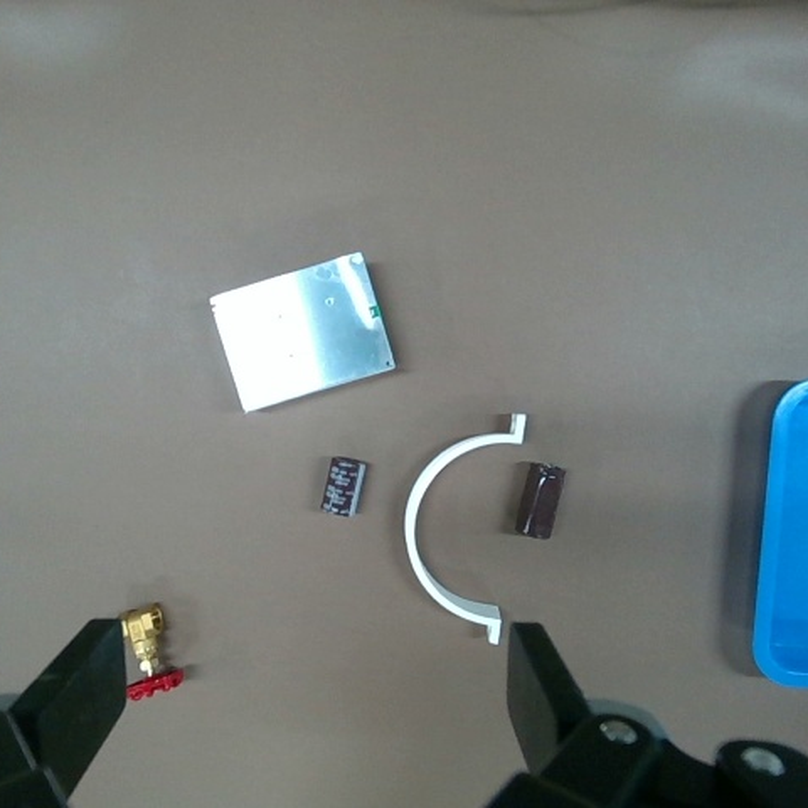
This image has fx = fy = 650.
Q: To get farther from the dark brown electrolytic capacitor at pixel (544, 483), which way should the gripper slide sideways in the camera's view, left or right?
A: left
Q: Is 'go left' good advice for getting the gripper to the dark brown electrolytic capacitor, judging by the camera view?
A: no
